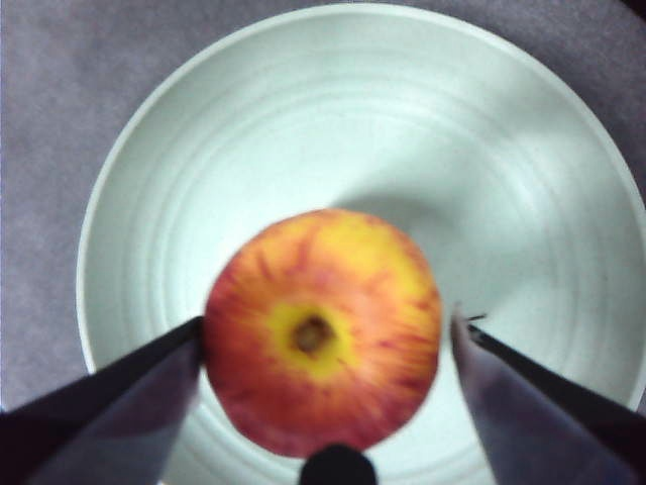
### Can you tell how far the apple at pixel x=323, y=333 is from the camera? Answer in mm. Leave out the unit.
113

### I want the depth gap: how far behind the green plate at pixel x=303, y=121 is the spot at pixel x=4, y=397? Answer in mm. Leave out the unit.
29

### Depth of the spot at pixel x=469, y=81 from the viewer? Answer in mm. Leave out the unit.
159

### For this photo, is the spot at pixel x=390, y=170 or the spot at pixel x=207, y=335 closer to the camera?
spot at pixel x=207, y=335

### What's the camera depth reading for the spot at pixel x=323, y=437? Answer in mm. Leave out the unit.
109

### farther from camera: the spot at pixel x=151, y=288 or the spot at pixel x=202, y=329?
spot at pixel x=151, y=288

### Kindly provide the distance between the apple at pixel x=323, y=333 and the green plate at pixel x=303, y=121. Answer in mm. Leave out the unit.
96

